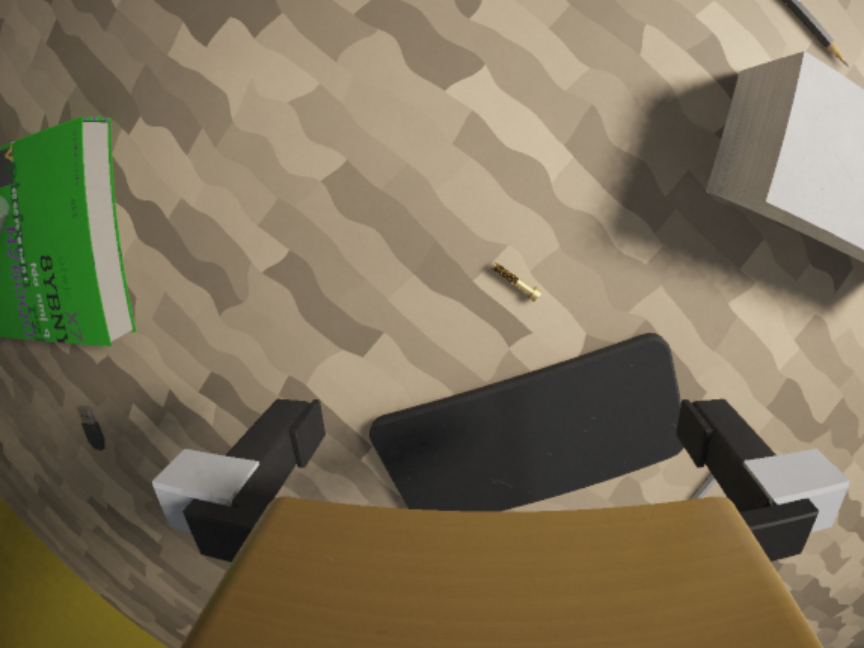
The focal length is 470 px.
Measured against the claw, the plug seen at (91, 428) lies left.
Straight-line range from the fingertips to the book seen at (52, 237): 0.254 m.
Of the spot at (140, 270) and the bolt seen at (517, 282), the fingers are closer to the bolt seen at (517, 282).
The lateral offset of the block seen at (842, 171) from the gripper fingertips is 0.131 m to the right.
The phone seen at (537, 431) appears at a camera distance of 0.217 m.
